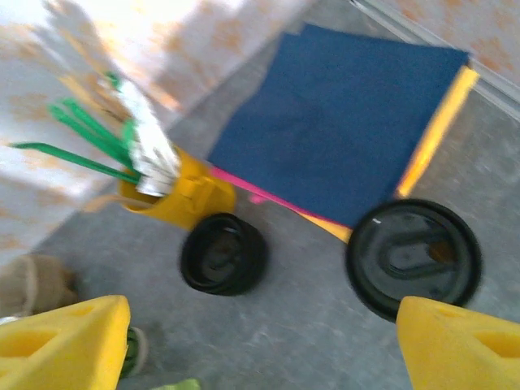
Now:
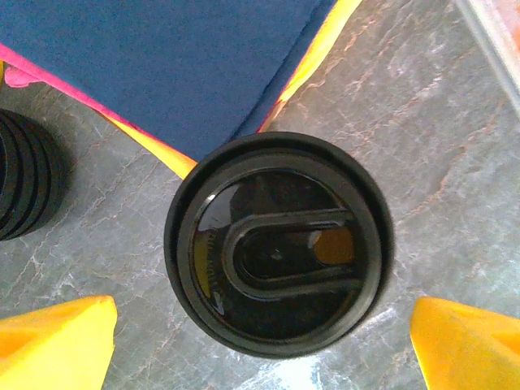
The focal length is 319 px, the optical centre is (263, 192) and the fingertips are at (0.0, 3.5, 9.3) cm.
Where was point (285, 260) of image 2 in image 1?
[413, 259]
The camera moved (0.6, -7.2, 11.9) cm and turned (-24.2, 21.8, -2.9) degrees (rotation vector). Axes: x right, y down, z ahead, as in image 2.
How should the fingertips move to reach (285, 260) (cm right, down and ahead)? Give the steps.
Same point in image 1: (413, 259)
Lens distortion: small
Without the rotation = (413, 259) rotated by (24.2, -21.8, 2.9) degrees = (280, 125)
Shift in y = 125 - 260 = -135 px
Pixels from centre = 125 - 192 = -67 px
Depth = (focal length * move down - pixels from centre * move ahead) / shift = (319 * (-7.2) - (-67) * 11.9) / (-135) = (-2296.8 - (-797.3)) / (-135) = -1499.5 / (-135) = 11.1 cm
Right of the camera = (x - centre x) * depth / focal length = (285 - 263) * 11.1 / 319 = 0.8 cm
Down from the camera = (y - centre y) * depth / focal length = (260 - 192) * 11.1 / 319 = 2.4 cm
Offset = (right, down, depth) - fingertips = (0.8, 2.4, 11.1) - (0.0, 3.5, 9.3) = (0.8, -1.1, 1.8) cm
Between the fingers? no
